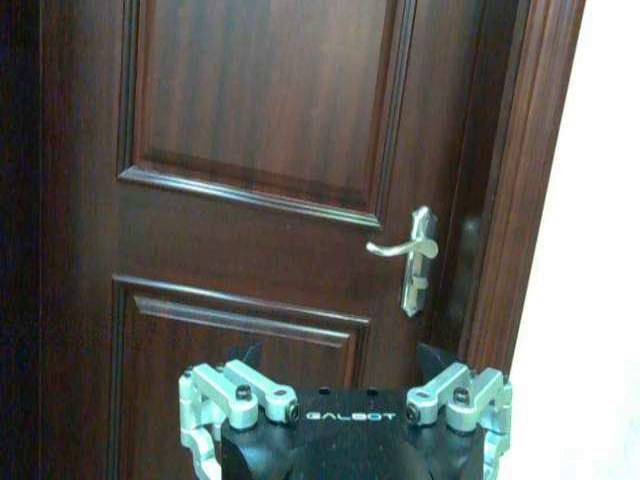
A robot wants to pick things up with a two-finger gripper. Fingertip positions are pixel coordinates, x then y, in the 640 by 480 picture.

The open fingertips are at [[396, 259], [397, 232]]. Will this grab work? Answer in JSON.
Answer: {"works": true}

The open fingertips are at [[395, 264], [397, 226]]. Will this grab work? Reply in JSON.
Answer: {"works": true}

